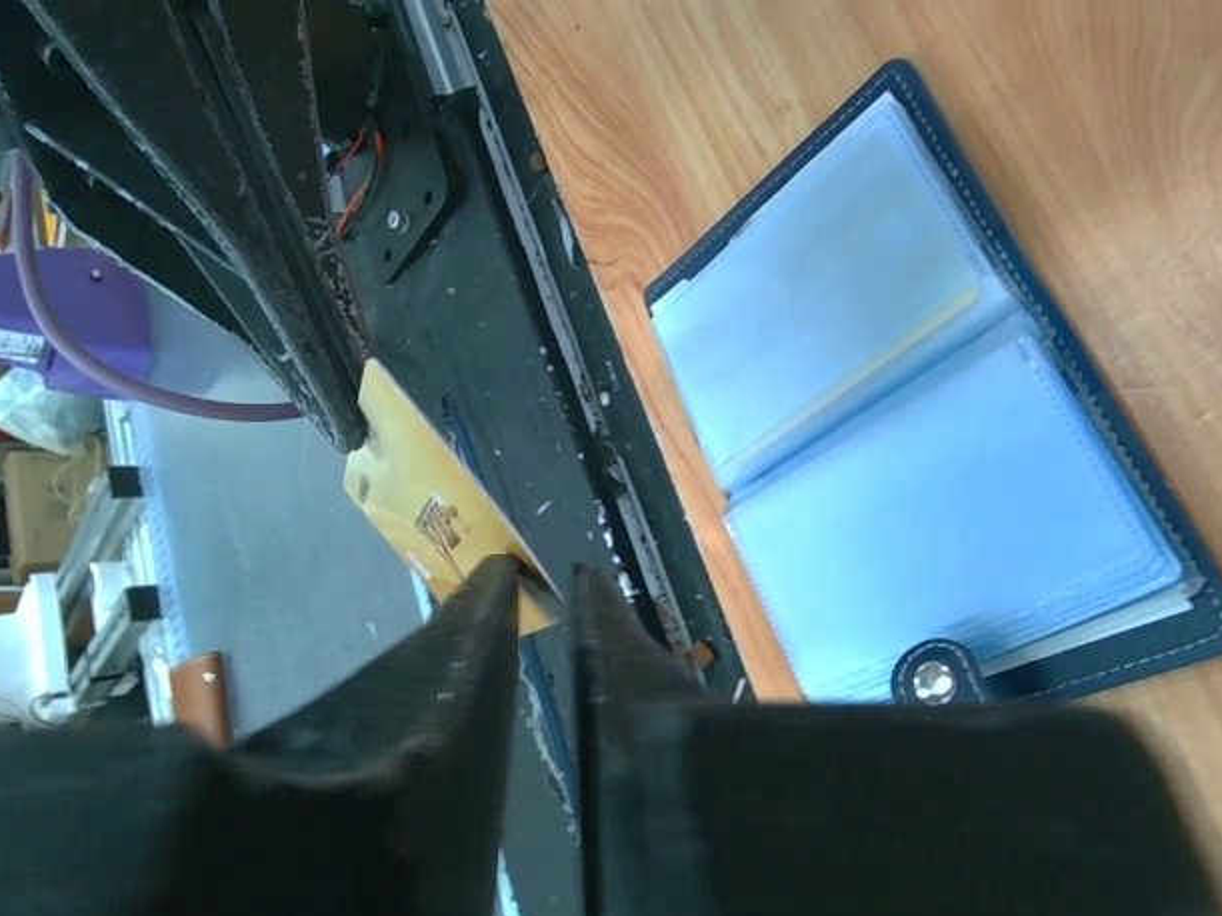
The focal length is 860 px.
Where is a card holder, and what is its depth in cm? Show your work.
Pixel: (955, 509)
Endpoints: (740, 553), (1080, 346)
Span in the image = sqrt((1080 - 740)**2 + (553 - 346)**2) = 398 px
Real span ~ 9.9 cm
Depth = focal length * real span / span in the image = 860 * 9.9 / 398 = 21.4 cm
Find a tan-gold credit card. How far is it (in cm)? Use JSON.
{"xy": [413, 489], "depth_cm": 16.5}
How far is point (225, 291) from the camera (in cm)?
16.3
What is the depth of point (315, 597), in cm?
48.4
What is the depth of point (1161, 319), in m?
0.178
